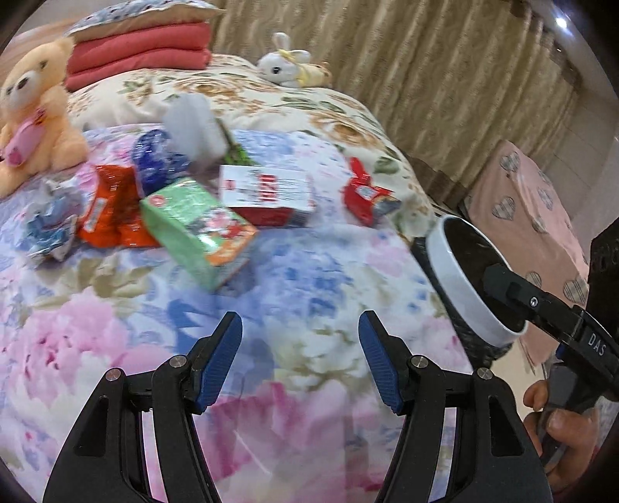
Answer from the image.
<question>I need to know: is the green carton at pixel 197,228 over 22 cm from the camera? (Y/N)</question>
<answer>N</answer>
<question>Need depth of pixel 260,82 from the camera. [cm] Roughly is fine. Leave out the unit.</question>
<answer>56</answer>
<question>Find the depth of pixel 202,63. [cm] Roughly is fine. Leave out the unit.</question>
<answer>56</answer>
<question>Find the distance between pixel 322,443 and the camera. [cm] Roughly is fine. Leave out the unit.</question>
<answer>11</answer>
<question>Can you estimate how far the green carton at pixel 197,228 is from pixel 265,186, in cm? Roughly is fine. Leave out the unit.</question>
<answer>8</answer>
